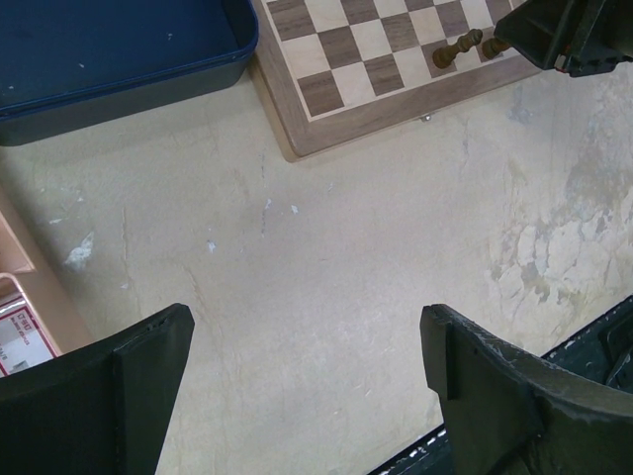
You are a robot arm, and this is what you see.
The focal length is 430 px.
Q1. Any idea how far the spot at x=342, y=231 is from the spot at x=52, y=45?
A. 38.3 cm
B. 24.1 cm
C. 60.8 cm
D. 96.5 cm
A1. B.

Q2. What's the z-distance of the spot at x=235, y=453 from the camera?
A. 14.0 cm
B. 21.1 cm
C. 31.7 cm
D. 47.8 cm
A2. C.

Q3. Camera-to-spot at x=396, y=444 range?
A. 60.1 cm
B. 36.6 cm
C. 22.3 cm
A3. B.

